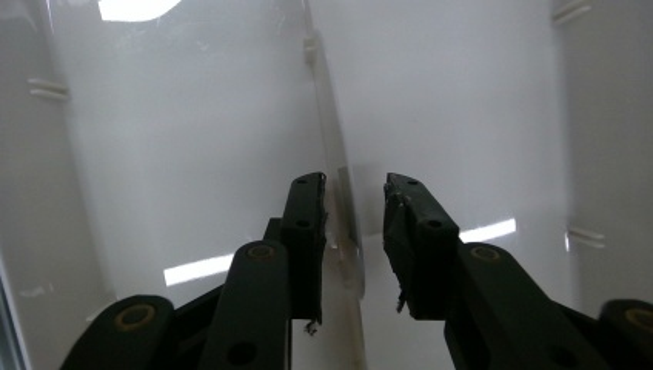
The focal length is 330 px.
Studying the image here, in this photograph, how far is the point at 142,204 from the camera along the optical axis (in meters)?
0.176

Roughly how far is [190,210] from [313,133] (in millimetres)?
79

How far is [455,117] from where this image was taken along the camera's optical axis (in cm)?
18.2

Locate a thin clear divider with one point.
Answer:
(339,208)

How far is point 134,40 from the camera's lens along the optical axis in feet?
0.552

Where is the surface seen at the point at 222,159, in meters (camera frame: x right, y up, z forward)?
(-0.055, 0.013, 0.180)

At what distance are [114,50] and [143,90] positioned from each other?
0.077ft

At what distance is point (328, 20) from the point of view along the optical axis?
0.568 ft

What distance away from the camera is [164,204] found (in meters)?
0.176

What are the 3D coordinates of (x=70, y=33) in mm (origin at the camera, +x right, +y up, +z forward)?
(-127, 75, 165)

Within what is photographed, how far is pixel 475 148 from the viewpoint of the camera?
18.3cm

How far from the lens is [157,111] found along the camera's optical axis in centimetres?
17.3

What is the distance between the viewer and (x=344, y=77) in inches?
6.93

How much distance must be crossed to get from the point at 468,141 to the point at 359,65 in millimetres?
73
